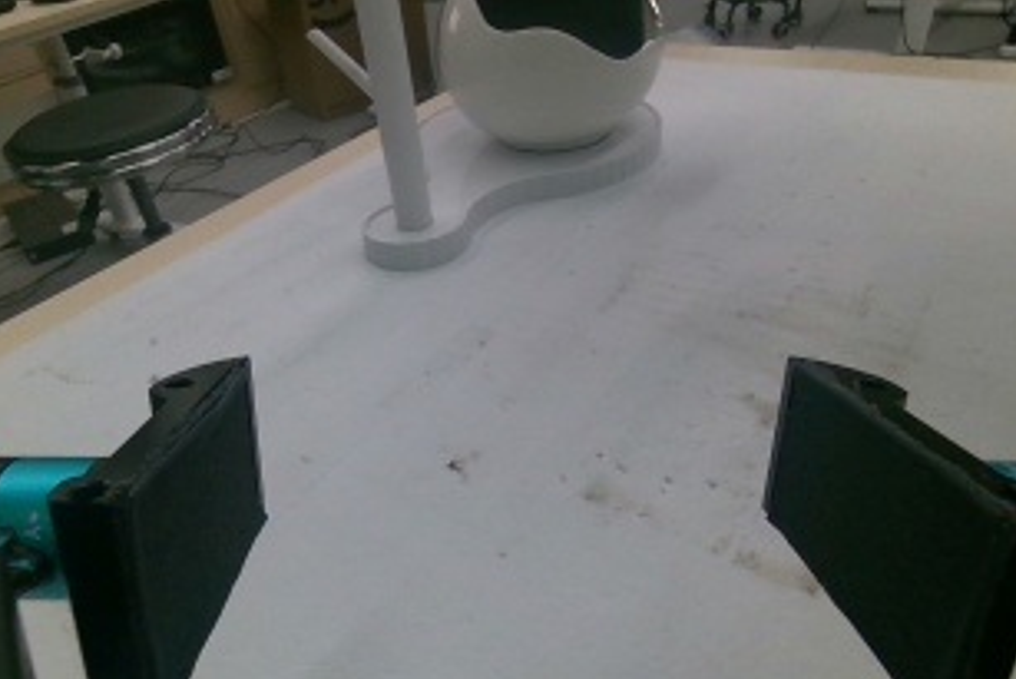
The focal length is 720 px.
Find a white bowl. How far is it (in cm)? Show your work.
Location: (544, 91)
Opposite edges: (441, 61), (639, 101)
Apparent size = sqrt((639 - 441)^2 + (101 - 61)^2) = 202 px
Physical size ≈ 11.8 cm
Distance = focal length * physical size / apparent size = 720 * 11.8 / 202 = 42.1 cm
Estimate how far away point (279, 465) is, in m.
0.270
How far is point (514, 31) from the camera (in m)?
0.378
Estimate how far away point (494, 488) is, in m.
0.248
